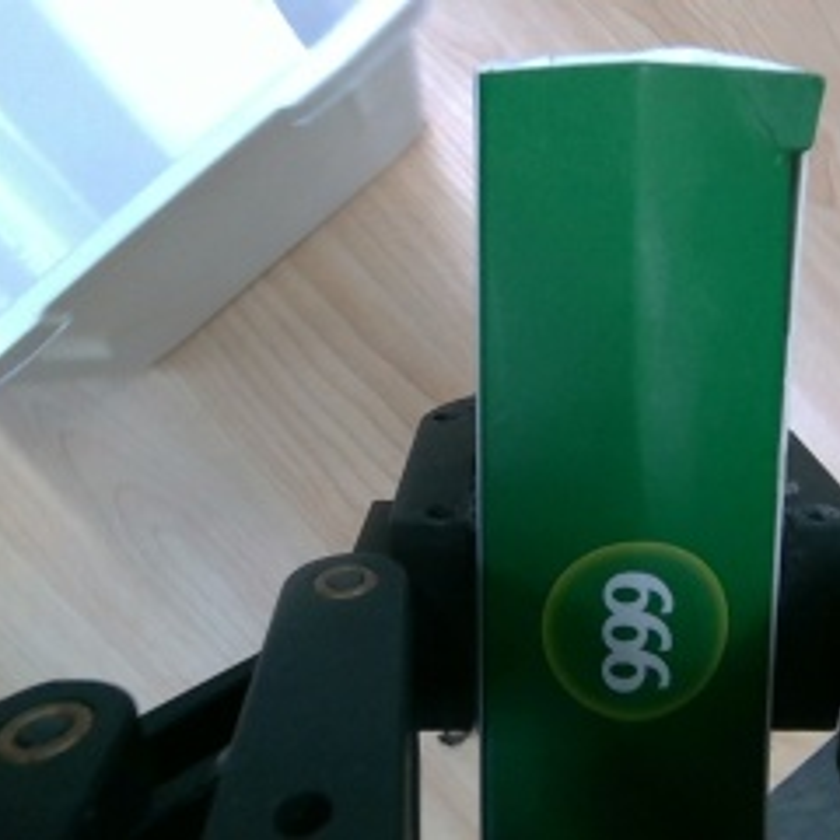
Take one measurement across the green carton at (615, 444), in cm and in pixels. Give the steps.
Actual span ≈ 2.9 cm
Endpoints: (481, 444), (782, 444)
Apparent span = 782 - 481 = 301 px
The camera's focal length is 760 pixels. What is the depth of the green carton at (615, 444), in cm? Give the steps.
Distance = focal length · actual span / apparent span = 760 · 2.9 / 301 = 7.3 cm
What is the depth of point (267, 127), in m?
0.170
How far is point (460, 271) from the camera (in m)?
0.298
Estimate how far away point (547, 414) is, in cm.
7.2
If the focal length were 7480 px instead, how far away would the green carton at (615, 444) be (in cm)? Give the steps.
Distance = focal length · actual span / apparent span = 7480 · 2.9 / 301 = 72.1 cm
